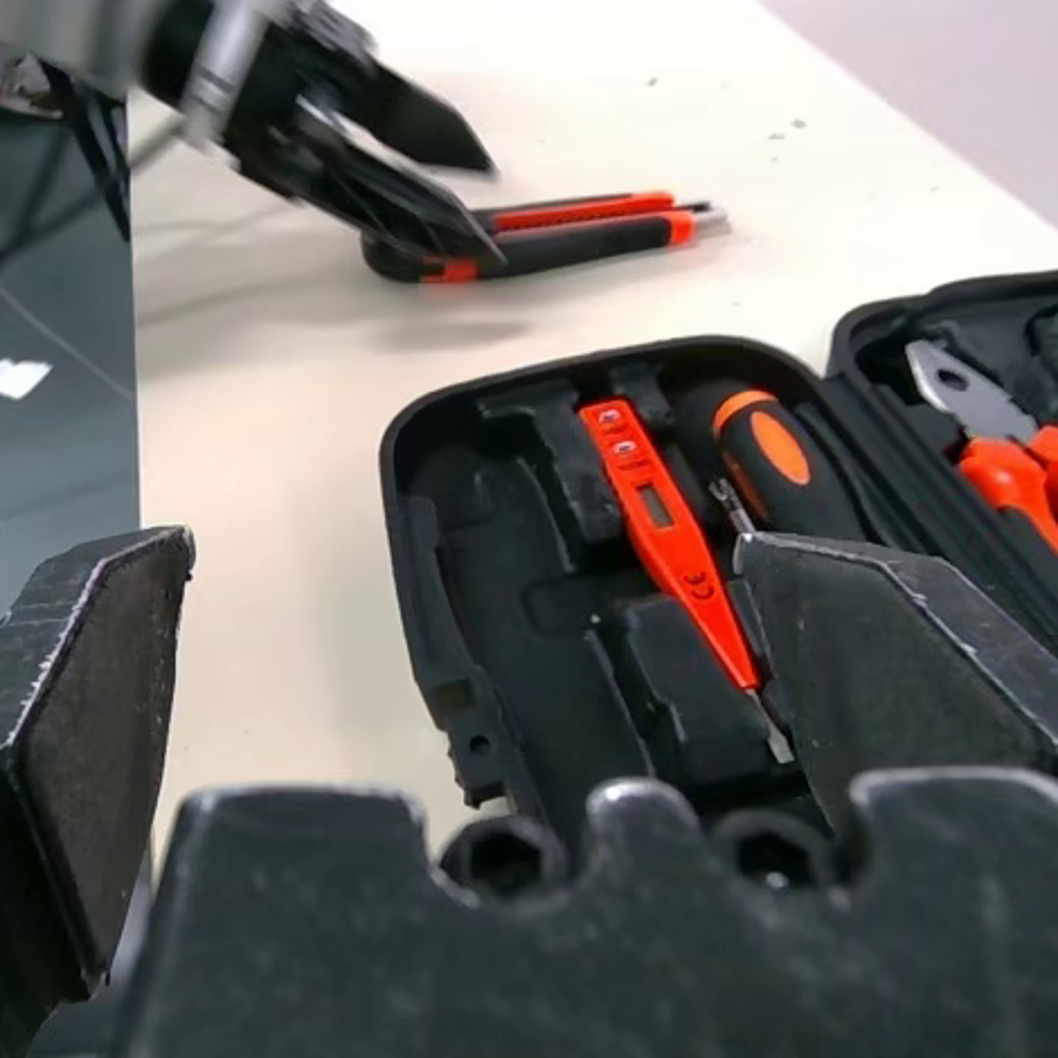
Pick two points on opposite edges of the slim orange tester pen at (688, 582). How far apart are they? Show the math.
Actual span ≈ 1.6 cm
Opposite edges: (666, 594), (717, 568)
Span in the image = √((717 - 666)² + (594 - 568)²) = 57 px
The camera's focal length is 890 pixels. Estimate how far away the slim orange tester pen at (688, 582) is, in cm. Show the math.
Distance = focal length × actual span / span in the image = 890 × 1.6 / 57 = 25.0 cm
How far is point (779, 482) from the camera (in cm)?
25.1
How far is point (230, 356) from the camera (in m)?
0.35
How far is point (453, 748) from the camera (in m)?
0.20
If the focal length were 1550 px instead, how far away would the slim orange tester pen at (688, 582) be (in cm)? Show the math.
Distance = focal length × actual span / span in the image = 1550 × 1.6 / 57 = 43.5 cm
